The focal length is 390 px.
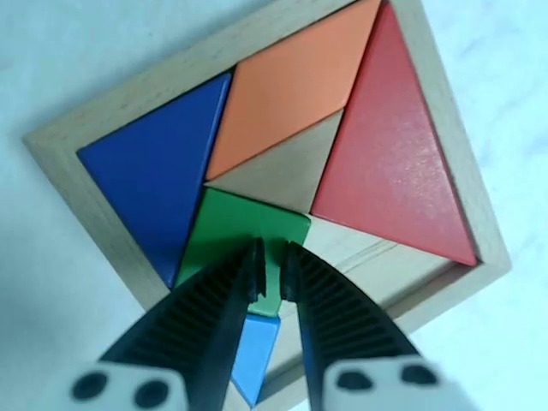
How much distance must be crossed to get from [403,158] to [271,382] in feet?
0.30

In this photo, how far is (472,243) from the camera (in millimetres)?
145

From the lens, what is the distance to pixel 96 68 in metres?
0.11

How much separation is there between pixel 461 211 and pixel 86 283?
0.13 m

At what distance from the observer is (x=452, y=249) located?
0.463 ft

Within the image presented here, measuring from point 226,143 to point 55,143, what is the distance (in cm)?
4.6

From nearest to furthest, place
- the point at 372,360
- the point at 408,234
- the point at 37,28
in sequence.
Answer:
the point at 372,360, the point at 37,28, the point at 408,234

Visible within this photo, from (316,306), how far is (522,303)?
0.12 meters

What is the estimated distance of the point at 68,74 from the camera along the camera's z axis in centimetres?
11.1

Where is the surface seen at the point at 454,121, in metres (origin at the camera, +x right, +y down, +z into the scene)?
(0.058, -0.028, 0.130)

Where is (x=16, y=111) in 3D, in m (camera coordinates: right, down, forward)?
(-0.076, -0.027, 0.111)

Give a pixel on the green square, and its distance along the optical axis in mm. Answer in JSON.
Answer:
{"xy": [231, 222], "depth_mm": 119}

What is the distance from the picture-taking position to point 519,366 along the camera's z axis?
0.17 m

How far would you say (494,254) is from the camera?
146mm

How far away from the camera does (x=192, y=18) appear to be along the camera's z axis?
0.12 m

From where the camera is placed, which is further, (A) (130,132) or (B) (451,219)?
(B) (451,219)

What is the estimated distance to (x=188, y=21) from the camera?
11.5cm

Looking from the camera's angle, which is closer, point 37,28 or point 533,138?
point 37,28
